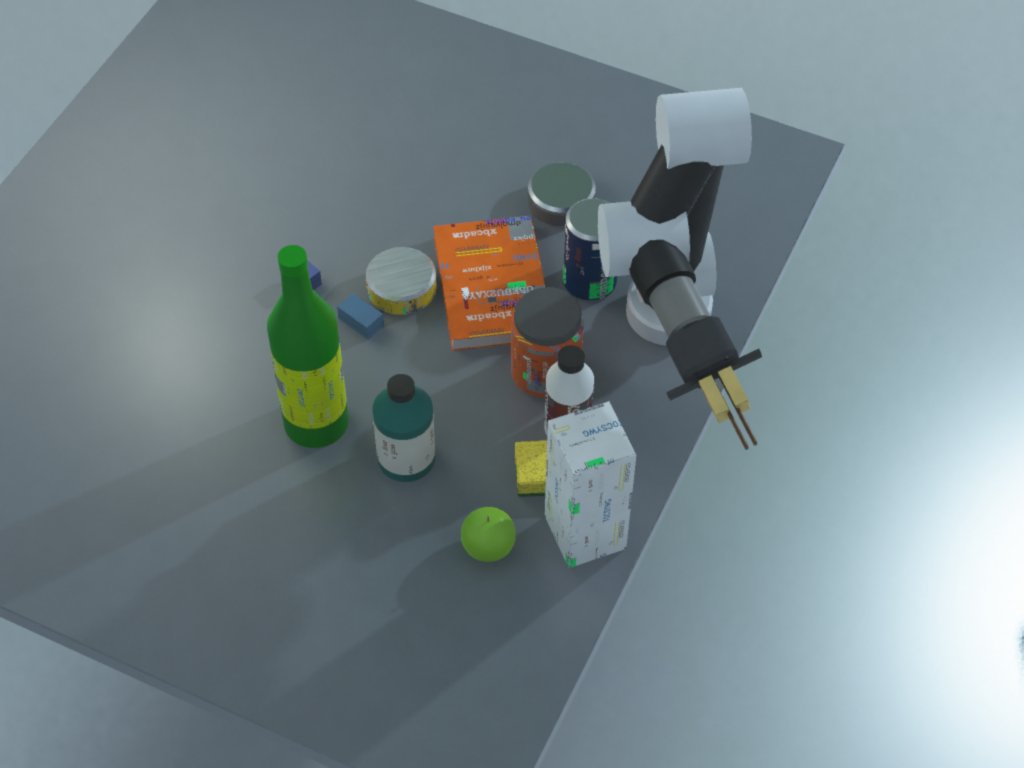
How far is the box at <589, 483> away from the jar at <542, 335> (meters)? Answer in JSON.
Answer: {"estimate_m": 0.24}
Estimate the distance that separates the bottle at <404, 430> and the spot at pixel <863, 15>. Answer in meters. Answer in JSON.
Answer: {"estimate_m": 1.76}
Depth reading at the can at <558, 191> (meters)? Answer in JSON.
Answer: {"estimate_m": 2.29}
